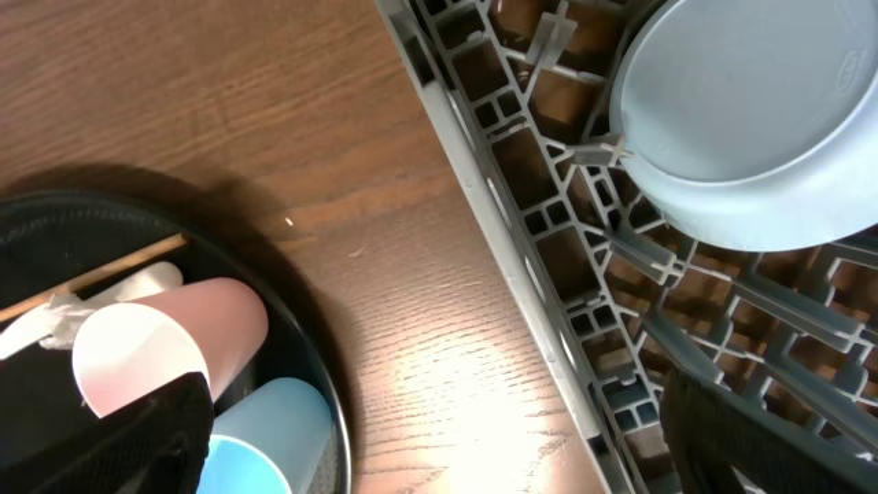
To be in line with the wooden chopstick, the fingertips should slide 200mm left.
The arm's lateral step to align the jaws with the shallow black tray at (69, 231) is 256mm left.
Projected onto the approach axis, the distance from the fingertips to the wooden chopstick comes to 193mm.
Distance from the claw tips to the cup at (194, 328) is estimated at 174mm.
